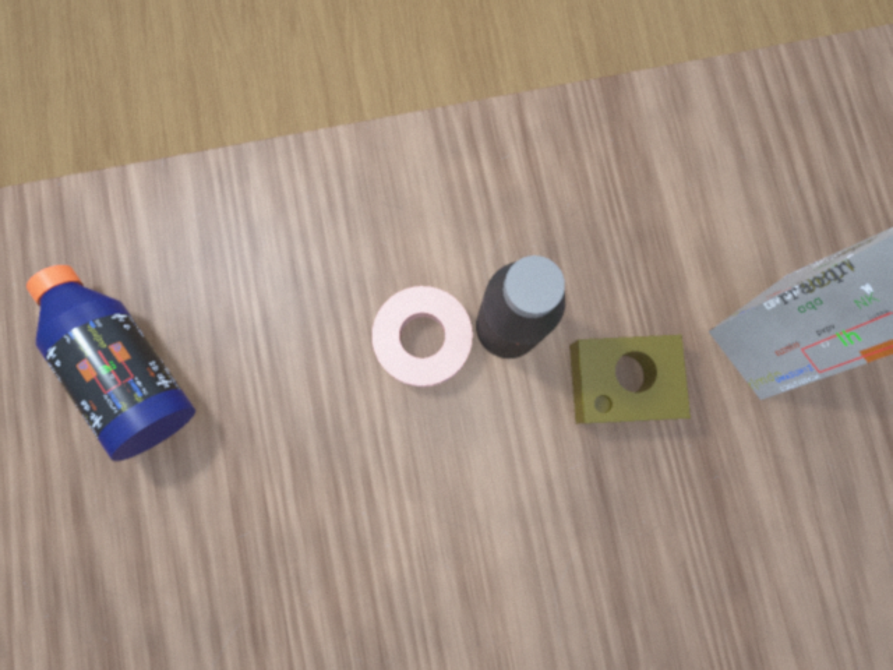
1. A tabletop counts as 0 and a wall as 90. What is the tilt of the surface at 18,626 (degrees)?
0
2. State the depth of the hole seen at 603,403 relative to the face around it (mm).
7
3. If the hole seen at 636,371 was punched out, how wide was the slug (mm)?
28
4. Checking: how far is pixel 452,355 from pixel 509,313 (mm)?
97
